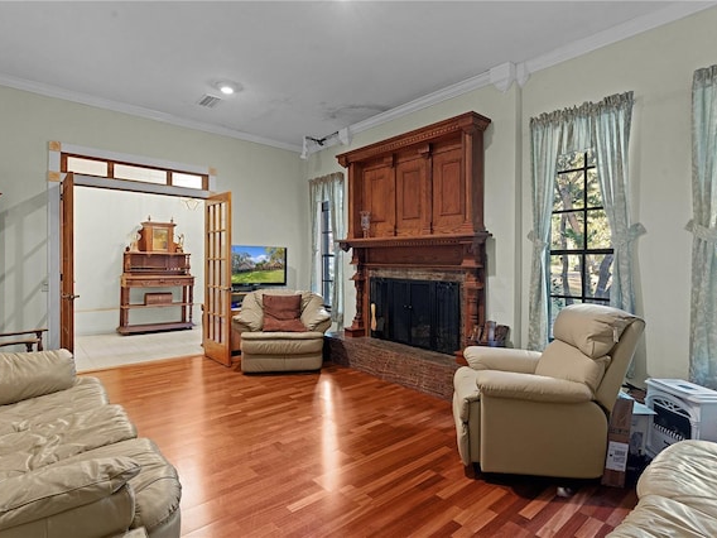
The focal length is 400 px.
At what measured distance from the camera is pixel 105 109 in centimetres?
497

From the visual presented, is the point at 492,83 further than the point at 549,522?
Yes

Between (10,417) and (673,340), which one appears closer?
(10,417)

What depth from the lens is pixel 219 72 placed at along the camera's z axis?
162 inches

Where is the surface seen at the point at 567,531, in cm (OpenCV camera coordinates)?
(100, 126, 190)

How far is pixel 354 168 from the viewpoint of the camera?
529cm

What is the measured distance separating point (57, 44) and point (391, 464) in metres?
4.47

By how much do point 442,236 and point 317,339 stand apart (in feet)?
6.23

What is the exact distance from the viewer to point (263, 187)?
250 inches

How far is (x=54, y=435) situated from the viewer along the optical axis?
204cm

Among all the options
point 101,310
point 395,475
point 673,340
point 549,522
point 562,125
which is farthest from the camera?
point 101,310

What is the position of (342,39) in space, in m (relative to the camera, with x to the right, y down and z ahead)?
(-0.13, -1.97, 3.47)

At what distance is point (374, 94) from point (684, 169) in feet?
10.1

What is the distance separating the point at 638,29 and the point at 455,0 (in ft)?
4.93

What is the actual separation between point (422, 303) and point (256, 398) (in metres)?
2.02

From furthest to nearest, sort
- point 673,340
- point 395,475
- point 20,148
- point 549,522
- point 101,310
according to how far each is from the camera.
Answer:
point 101,310
point 20,148
point 673,340
point 395,475
point 549,522

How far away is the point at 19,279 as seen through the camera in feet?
14.8

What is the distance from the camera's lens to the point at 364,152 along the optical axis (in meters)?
5.03

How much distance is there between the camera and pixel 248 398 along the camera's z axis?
3.85 meters

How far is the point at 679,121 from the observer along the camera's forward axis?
288 centimetres

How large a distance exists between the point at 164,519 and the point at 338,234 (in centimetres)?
476

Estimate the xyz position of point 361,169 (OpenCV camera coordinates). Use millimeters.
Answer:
(47, -1305, 5314)

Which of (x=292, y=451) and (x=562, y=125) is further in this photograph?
(x=562, y=125)
